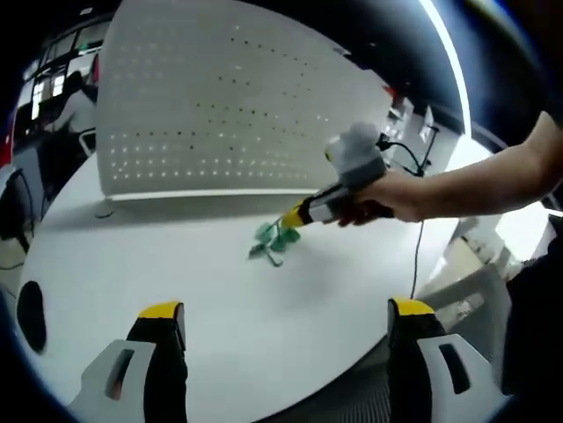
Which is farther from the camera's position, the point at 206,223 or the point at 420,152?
the point at 420,152

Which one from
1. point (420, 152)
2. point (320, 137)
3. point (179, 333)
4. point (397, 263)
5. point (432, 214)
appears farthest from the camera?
point (420, 152)

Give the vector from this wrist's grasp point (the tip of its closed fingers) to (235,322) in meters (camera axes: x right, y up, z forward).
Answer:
(-0.052, -0.069, 0.055)

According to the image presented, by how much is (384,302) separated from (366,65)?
4.163 meters

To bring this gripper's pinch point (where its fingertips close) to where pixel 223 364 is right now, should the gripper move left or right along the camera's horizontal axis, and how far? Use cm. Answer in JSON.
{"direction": "left", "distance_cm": 5.7}

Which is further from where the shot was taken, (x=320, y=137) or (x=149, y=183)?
(x=320, y=137)

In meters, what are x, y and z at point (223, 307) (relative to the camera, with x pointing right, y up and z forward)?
(-0.070, -0.107, 0.190)

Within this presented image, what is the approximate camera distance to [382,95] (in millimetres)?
415

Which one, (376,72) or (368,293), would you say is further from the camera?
(376,72)

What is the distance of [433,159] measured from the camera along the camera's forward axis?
11.744 feet

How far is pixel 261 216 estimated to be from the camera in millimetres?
362

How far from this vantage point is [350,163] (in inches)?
8.34

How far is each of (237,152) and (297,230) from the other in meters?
0.193

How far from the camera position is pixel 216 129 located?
0.968 feet

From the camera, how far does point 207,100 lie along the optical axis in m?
0.253

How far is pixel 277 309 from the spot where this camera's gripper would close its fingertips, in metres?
0.107

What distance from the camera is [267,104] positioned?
310 millimetres

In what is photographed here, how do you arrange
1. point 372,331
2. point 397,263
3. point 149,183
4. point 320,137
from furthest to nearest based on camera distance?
point 320,137 > point 397,263 > point 149,183 > point 372,331

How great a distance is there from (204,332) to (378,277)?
0.301 metres

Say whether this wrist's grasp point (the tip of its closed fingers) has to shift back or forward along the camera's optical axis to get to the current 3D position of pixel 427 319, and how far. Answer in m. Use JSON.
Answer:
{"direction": "back", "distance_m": 0.062}

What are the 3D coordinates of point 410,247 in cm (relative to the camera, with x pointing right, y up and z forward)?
(35.6, -9.0, 43.7)

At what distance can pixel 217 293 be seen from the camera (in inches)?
8.02

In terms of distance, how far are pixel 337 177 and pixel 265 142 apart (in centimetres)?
26.8

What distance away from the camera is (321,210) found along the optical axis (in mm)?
249

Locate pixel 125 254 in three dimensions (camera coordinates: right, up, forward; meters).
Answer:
(-0.224, -0.055, 0.189)

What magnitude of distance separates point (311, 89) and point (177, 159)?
11.89 inches

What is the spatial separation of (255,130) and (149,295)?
32.6 centimetres
